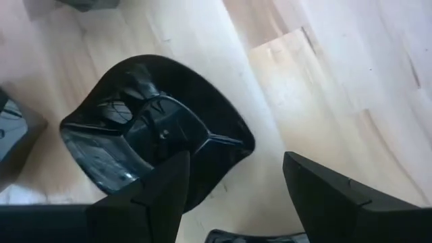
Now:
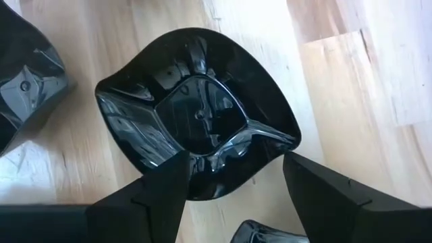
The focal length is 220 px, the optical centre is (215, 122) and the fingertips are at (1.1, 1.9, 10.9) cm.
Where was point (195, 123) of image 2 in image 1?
[161, 142]
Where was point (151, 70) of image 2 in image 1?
[108, 101]
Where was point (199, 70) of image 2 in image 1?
[151, 93]
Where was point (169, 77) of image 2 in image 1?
[126, 105]
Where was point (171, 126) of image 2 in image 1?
[139, 149]
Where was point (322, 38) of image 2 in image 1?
[267, 41]
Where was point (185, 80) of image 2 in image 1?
[144, 105]
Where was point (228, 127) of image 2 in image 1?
[193, 141]
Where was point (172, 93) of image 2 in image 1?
[134, 118]
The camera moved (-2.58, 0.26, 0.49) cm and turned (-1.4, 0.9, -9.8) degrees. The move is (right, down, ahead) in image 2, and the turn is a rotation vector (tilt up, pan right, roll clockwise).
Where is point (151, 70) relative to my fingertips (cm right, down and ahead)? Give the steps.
In image 1: (108, 101)
Lens distortion: small
Corrected for the turn = (108, 101) rotated by (1.4, -0.9, 9.8) degrees = (109, 77)
Parallax in x = 109 − 151 = -42 px
Pixels from centre = 109 − 215 = -106 px
Depth = (focal length × move right − pixels from centre × move ahead) ÷ parallax = (220 × (-2.58) − (-106) × 0.49) ÷ (-42) = (-567.6 − (-51.94)) ÷ (-42) = -515.66 ÷ (-42) = 12.3 cm
Right of the camera = (x − centre x) × depth ÷ focal length = (151 − 215) × 12.3 ÷ 220 = -3.6 cm
Down from the camera = (y − centre y) × depth ÷ focal length = (70 − 122) × 12.3 ÷ 220 = -2.9 cm
Offset = (right, down, depth) − fingertips = (-3.6, -2.9, 12.3) − (1.1, 1.9, 10.9) = (-4.7, -4.8, 1.4) cm
If I closed now, would that point be between the fingertips? no
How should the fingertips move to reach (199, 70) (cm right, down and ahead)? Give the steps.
In image 1: (151, 93)
Lens distortion: small
Corrected for the turn = (151, 93) rotated by (1.4, -0.9, 9.8) degrees = (153, 77)
Parallax in x = 153 − 199 = -46 px
Pixels from centre = 153 − 215 = -62 px
Depth = (focal length × move right − pixels from centre × move ahead) ÷ parallax = (220 × (-2.58) − (-62) × 0.49) ÷ (-46) = (-567.6 − (-30.38)) ÷ (-46) = -537.22 ÷ (-46) = 11.7 cm
Right of the camera = (x − centre x) × depth ÷ focal length = (199 − 215) × 11.7 ÷ 220 = -0.9 cm
Down from the camera = (y − centre y) × depth ÷ focal length = (70 − 122) × 11.7 ÷ 220 = -2.8 cm
Offset = (right, down, depth) − fingertips = (-0.9, -2.8, 11.7) − (1.1, 1.9, 10.9) = (-2.0, -4.7, 0.8) cm
If I closed now, would that point be between the fingertips? no
